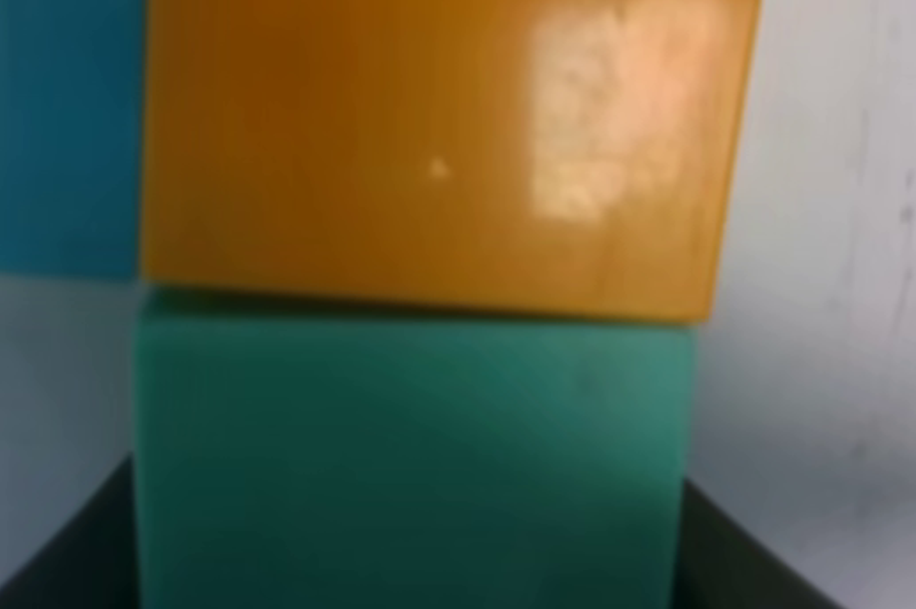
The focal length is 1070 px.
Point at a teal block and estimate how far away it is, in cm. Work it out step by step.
Position in the image: (348, 464)
Opposite edges: (137, 455), (684, 455)
Apparent size = 684 - 137 = 547 px
Actual size ≈ 4.0 cm
Depth = focal length × actual size / apparent size = 1070 × 4.0 / 547 = 7.8 cm
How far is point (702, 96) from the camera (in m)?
0.072
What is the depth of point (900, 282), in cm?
11.2
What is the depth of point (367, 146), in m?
0.073
